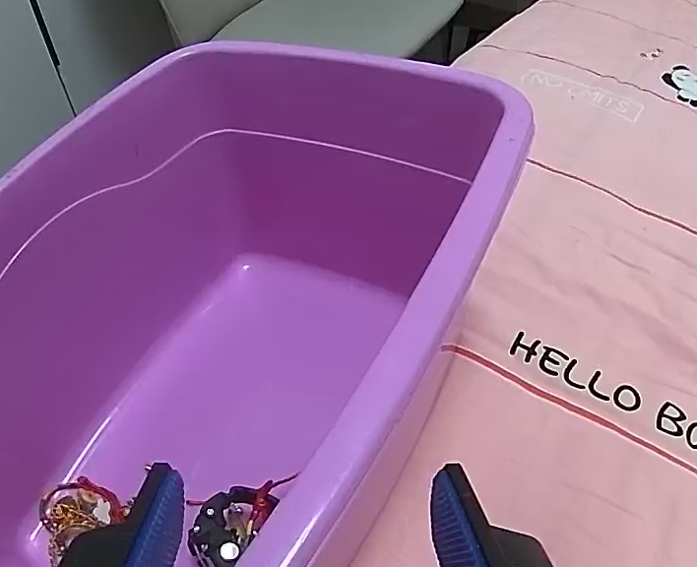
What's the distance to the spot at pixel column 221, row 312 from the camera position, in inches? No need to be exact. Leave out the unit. 18
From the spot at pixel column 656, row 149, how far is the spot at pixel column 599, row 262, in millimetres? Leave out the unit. 218
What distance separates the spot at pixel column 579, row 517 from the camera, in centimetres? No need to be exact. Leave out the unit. 33
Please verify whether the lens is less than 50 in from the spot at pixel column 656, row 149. yep
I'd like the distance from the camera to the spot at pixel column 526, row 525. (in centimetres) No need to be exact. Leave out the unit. 33
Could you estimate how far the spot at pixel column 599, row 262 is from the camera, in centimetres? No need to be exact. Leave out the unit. 47
